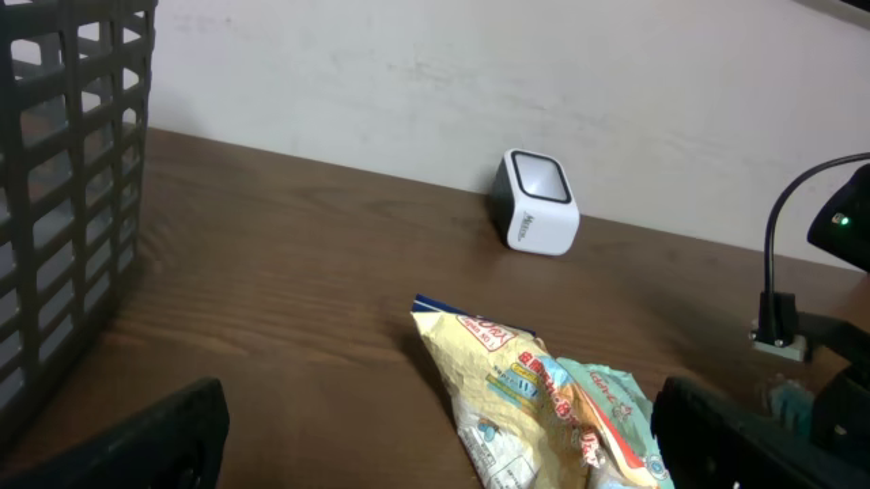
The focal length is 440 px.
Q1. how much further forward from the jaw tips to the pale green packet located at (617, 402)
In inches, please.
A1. 4.8 in

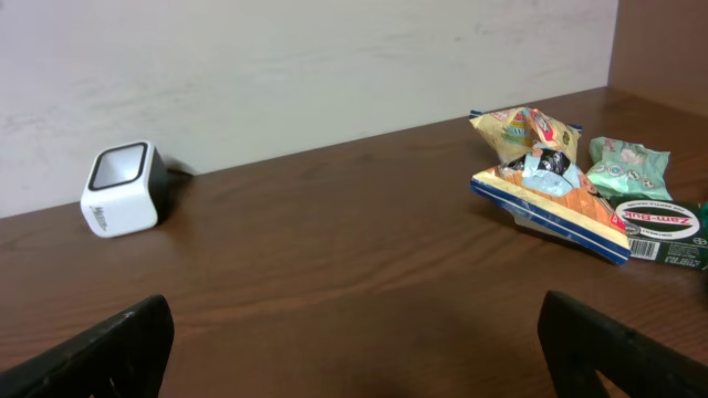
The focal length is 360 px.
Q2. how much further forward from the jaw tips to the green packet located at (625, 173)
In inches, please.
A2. 10.5 in

